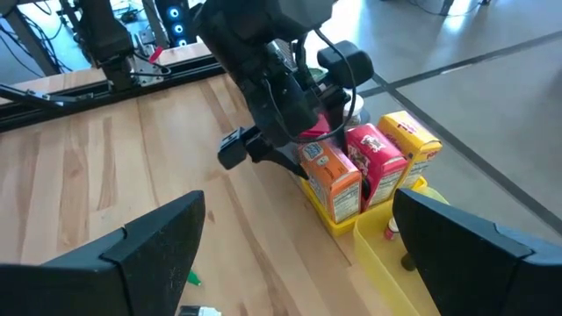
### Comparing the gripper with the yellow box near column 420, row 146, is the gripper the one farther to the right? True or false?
false

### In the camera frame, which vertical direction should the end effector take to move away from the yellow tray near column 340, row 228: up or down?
up

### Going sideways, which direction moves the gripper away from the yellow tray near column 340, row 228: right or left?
left

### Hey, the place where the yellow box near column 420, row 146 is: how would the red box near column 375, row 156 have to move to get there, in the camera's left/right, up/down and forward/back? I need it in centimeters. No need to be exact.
5 right, 1 up, 0 forward

